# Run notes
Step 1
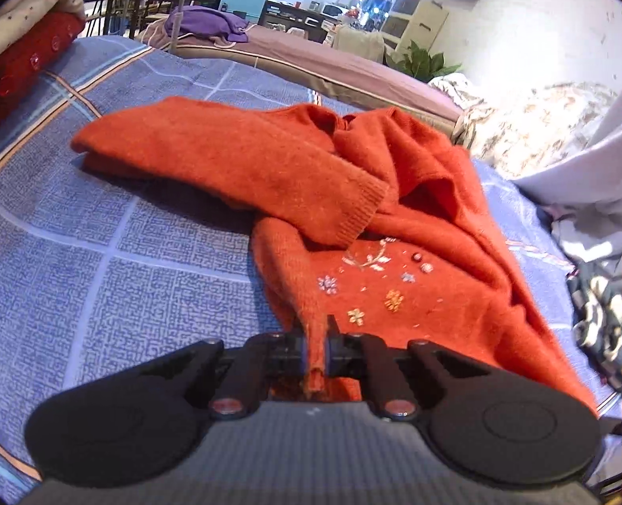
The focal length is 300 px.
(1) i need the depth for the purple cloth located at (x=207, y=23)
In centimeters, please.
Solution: ~66.1cm
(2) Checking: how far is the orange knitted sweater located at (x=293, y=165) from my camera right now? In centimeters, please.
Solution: ~22.7cm
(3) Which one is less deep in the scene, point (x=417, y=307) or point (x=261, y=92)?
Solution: Point (x=417, y=307)
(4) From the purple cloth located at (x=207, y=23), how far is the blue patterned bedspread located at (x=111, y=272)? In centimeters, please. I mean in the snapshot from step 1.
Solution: ~89.2cm
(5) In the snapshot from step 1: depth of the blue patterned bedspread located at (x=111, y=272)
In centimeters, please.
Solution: ~16.2cm
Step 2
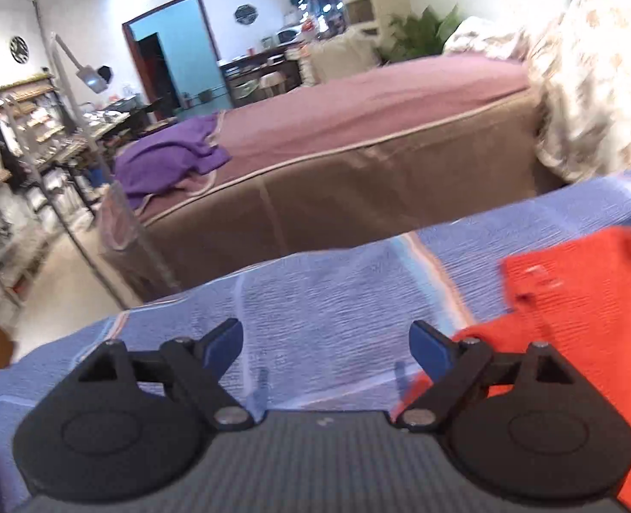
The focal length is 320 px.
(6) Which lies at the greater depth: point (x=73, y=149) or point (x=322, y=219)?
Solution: Point (x=73, y=149)
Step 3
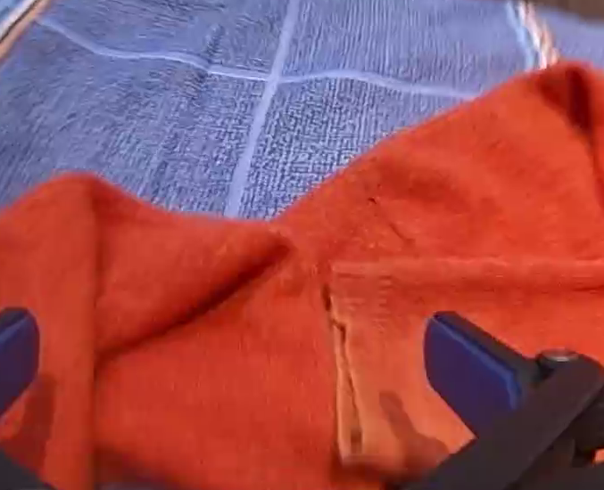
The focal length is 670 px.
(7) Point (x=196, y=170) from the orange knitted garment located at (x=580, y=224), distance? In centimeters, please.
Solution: ~17.8cm
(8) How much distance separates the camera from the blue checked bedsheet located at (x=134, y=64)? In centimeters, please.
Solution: ~35.3cm
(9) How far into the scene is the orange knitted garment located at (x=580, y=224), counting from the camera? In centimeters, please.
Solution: ~27.6cm
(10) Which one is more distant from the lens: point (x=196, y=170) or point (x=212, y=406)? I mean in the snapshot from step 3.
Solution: Point (x=196, y=170)
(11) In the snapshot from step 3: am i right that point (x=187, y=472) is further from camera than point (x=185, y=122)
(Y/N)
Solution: N
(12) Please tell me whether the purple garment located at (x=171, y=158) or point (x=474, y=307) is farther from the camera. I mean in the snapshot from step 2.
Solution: The purple garment located at (x=171, y=158)
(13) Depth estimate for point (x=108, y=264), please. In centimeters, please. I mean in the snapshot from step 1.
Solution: ~16.5cm
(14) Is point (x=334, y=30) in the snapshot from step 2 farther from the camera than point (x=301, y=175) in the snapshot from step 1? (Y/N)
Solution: Y
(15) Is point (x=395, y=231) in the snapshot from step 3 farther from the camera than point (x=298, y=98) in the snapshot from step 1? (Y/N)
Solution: N
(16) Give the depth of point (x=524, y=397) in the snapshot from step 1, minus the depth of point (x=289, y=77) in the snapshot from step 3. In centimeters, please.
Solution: -30.5cm
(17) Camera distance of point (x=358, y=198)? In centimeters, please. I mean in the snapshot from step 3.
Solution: ~28.8cm
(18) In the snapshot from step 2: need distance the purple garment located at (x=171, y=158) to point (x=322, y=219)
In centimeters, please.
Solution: ~33.4cm
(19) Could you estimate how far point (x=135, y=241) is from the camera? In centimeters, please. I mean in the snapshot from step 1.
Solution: ~18.5cm
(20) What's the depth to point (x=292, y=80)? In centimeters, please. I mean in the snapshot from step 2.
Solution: ~368.1cm
